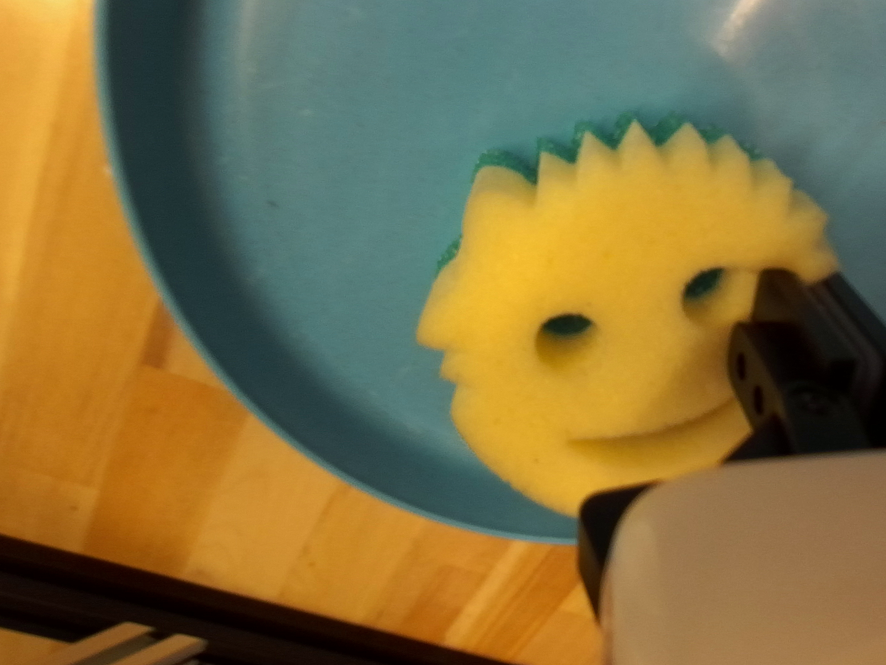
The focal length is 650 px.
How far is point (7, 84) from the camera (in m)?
0.15
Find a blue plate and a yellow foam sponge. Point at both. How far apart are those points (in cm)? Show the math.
Blue plate: at (307, 114), depth ≈ 15.9 cm
Yellow foam sponge: at (590, 296), depth ≈ 14.8 cm
Offset in the image plane ≈ 8.1 cm
Depth offset = 15.9 - 14.8 = 1.1 cm
Total distance = sqrt(offset in the image plane^2 + depth offset^2) = sqrt(8.1^2 + 1.1^2) = 8.2 cm
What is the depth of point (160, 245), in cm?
15.1
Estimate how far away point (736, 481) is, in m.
0.08
